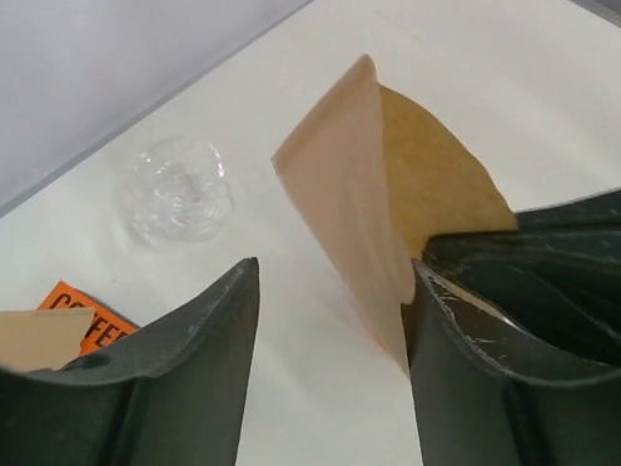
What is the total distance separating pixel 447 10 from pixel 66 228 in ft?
2.053

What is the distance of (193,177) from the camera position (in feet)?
2.104

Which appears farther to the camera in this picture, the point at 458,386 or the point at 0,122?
the point at 0,122

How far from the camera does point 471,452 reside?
75 millimetres

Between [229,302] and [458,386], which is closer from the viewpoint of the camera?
[458,386]

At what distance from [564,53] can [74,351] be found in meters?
0.723

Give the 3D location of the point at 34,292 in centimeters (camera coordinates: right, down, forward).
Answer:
(-32.6, 7.0, 59.6)

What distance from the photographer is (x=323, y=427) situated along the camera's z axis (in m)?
0.496

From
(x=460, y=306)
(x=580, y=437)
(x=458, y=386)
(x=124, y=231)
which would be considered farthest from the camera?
(x=124, y=231)

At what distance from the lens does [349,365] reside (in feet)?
1.702

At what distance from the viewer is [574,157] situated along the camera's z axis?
1.954ft

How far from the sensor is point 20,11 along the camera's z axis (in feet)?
1.688

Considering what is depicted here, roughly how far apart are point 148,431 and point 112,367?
14mm

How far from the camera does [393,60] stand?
2.278ft

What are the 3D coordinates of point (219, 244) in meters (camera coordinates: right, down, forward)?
(-0.109, 0.014, 0.596)

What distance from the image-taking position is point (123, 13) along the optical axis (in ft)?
1.930

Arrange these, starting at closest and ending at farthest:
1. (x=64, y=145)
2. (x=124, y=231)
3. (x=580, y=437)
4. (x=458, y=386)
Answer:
(x=580, y=437)
(x=458, y=386)
(x=124, y=231)
(x=64, y=145)

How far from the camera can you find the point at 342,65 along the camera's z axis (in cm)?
70.0

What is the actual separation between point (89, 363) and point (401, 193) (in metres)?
0.097

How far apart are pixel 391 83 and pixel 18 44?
0.455 metres

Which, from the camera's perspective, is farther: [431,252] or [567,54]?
[567,54]

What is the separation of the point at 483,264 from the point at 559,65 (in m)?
0.643

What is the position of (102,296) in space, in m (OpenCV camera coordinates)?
(-0.242, 0.073, 0.584)
